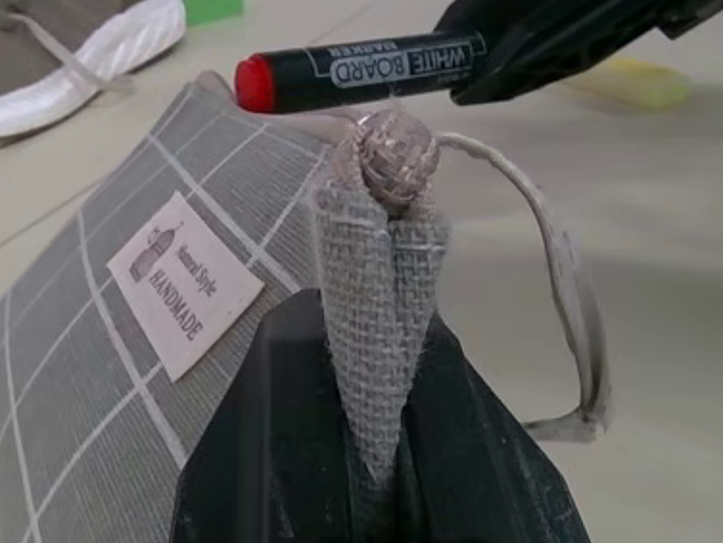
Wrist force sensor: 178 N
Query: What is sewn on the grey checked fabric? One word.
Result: Label
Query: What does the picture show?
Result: Black gripper fingers hold a piece of coarse grey fabric beside a grey checked cloth item with a handmade label, while another black gripper holds a whiteboard marker with a red end.
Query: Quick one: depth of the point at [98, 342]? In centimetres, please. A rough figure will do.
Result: 16 centimetres
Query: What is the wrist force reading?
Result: 178 N
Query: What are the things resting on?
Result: A pale, light-coloured surface
